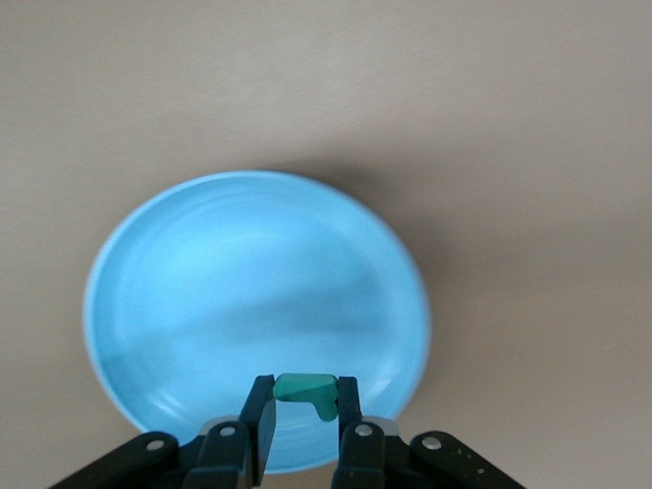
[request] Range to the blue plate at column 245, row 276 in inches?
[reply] around 9.5 in
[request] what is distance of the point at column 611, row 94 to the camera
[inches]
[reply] around 8.7 in
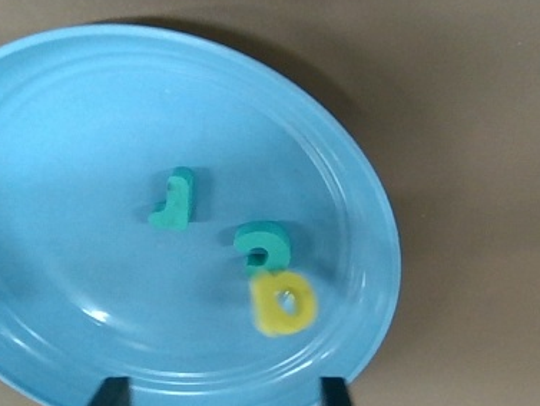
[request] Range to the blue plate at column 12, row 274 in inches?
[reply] around 9.6 in
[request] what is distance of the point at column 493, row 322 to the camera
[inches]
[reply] around 9.9 in
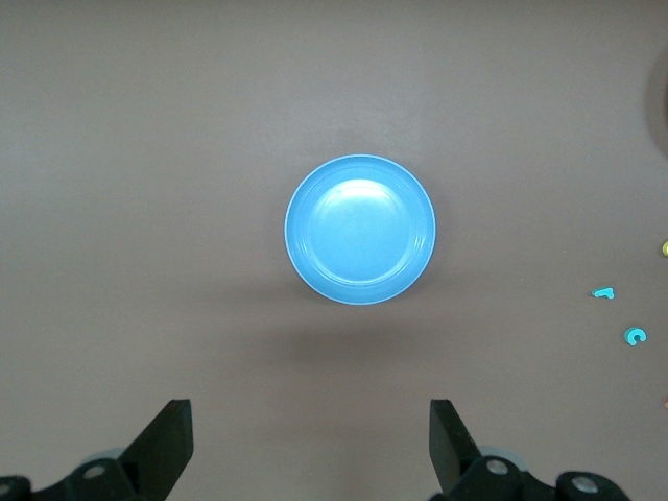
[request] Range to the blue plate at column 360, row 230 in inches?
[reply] around 21.6 in
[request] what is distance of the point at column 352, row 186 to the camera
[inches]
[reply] around 21.2 in
